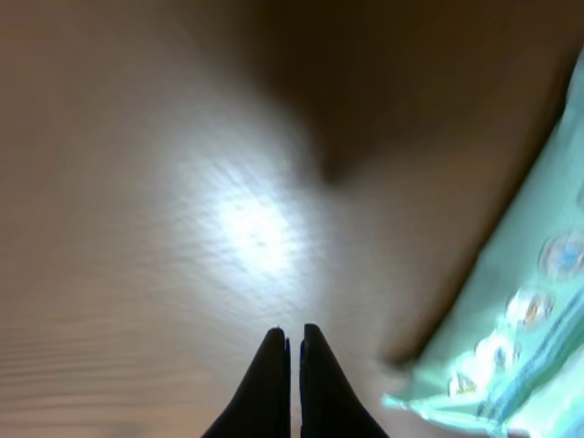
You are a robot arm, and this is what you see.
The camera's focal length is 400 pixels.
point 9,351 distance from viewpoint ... 16.2 cm
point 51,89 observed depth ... 10.5 cm
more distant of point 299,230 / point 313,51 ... point 299,230
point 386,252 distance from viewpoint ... 12.9 cm
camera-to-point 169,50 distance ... 10.0 cm
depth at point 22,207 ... 12.5 cm
